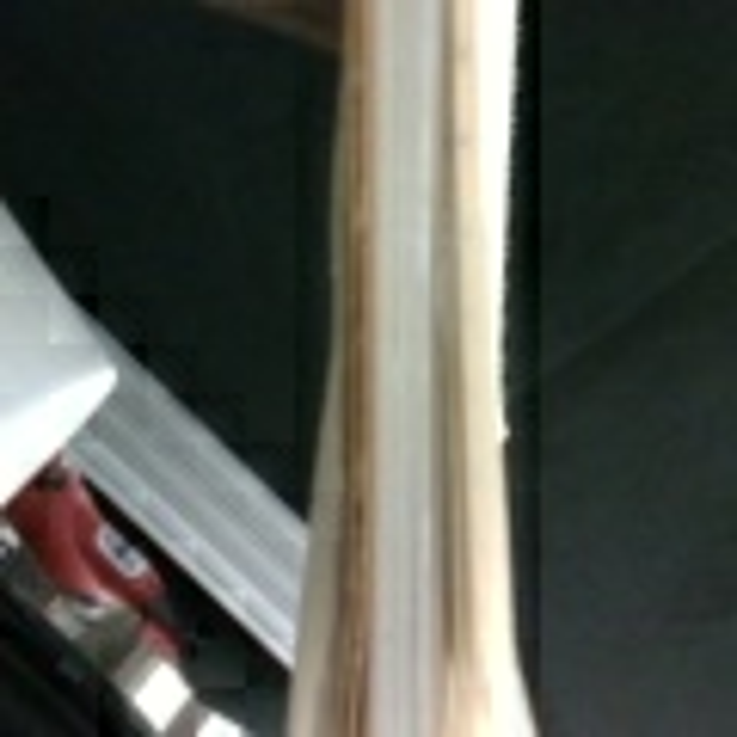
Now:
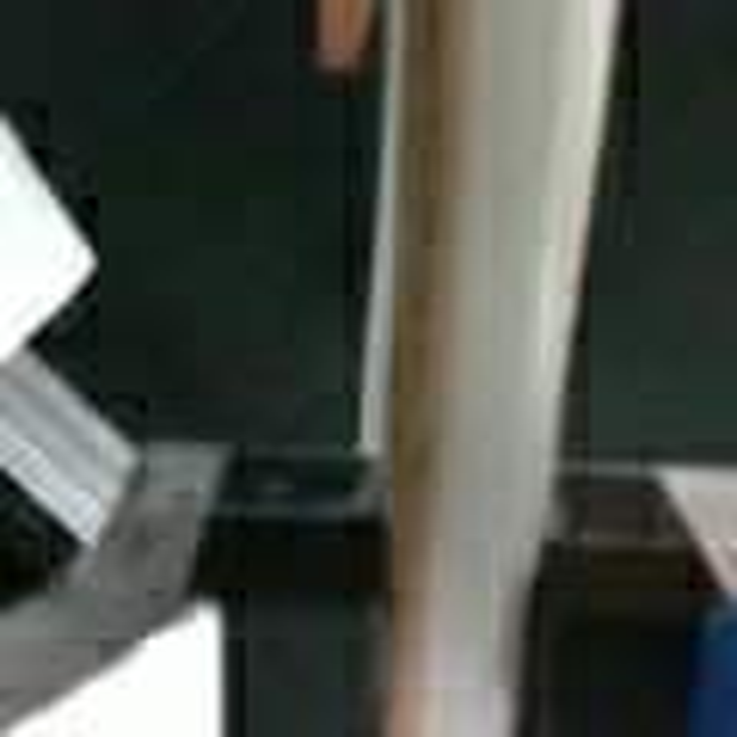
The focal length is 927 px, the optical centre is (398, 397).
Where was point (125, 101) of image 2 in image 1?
[271, 89]
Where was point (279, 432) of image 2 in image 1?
hidden
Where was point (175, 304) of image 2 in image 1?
[330, 308]
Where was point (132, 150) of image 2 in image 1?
[279, 143]
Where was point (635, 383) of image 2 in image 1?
out of view
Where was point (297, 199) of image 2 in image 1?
hidden
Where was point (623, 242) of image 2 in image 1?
out of view
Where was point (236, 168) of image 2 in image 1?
hidden
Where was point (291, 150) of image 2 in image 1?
hidden
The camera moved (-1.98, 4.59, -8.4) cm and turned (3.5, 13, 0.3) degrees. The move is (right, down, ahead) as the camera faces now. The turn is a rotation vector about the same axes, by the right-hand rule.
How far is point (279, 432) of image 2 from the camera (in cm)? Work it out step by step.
Same point in image 1: hidden, so can't triangulate
Depth by eye ≈ 69.4 cm
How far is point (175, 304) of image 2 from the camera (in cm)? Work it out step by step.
Same point in image 1: (330, 308)
Lens distortion: small
Corrected for the turn = (330, 308) rotated by (-3.5, -13, -0.3) degrees = (111, 363)
Parallax in x = 111 - 175 = -64 px
Pixels from centre = 111 - 398 = -287 px
Depth = (focal length · move right - pixels from centre · move ahead) / parallax = (927 · (-1.98) - (-287) · (-8.4)) / (-64) = (-1835.46 - 2410.8) / (-64) = -4246.26 / (-64) = 66.3 cm
